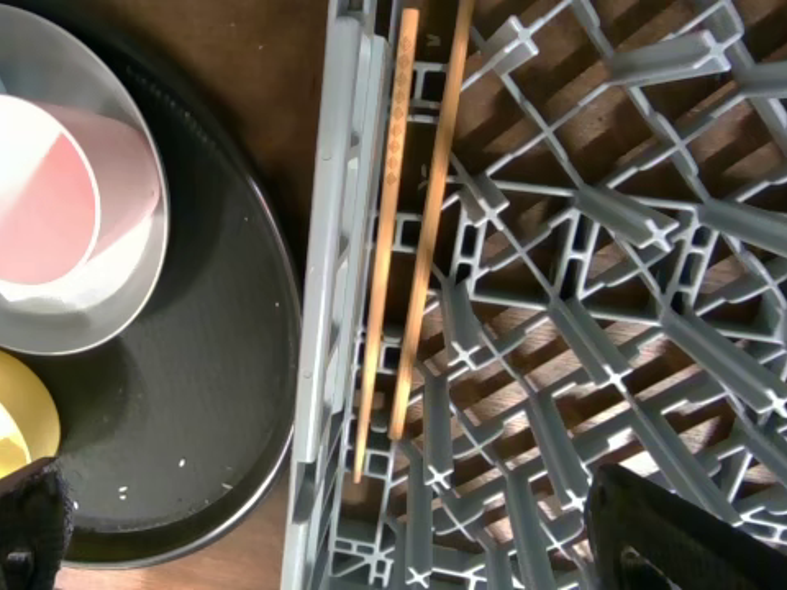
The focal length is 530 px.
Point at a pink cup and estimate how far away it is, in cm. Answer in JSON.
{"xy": [38, 171], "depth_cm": 24.9}
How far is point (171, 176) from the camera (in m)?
0.288
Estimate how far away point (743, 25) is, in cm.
21.9
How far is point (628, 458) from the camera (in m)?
0.275
